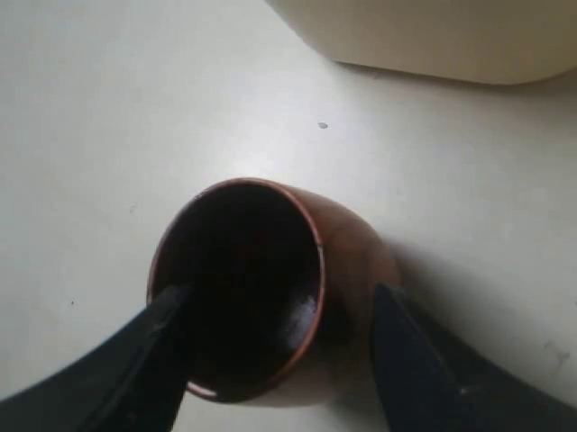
distance from fingertips to the cup: 7.2cm
